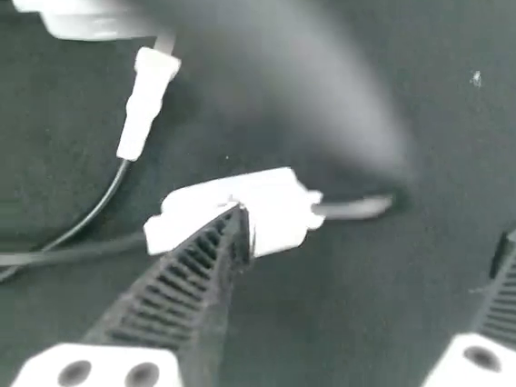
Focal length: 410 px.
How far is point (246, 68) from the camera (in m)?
0.177
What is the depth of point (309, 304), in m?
0.176
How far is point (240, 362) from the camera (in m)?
0.162
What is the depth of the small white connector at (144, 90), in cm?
16.1
